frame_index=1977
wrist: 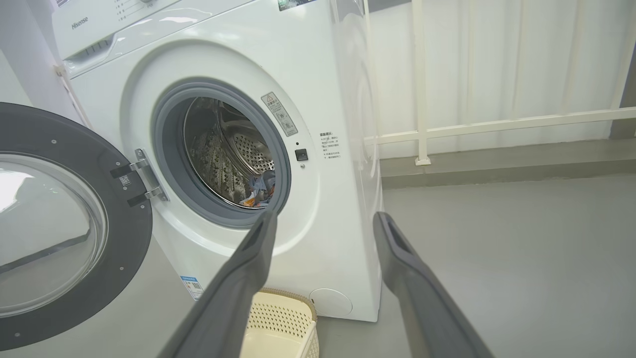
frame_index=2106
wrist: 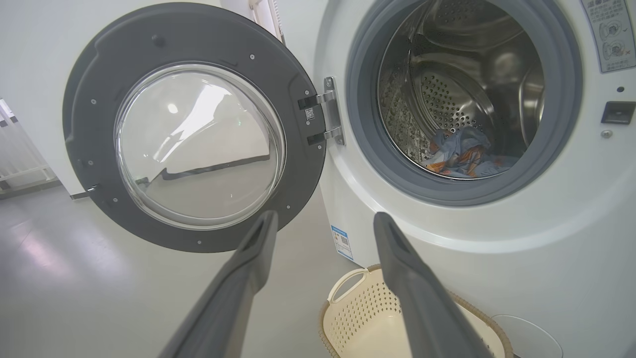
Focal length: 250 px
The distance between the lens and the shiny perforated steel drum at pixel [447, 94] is 0.607 meters.
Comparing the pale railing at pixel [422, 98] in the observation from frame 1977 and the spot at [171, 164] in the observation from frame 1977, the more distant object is the pale railing at pixel [422, 98] in the observation from frame 1977.
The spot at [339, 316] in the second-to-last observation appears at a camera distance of 0.575 meters.
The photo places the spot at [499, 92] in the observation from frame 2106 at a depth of 0.528 meters.
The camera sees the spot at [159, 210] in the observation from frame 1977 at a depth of 0.605 meters.
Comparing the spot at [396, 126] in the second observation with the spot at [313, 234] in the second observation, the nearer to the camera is the spot at [396, 126] in the second observation.
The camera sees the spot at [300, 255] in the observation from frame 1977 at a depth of 0.525 meters.
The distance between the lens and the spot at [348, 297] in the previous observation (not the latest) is 0.540 meters.
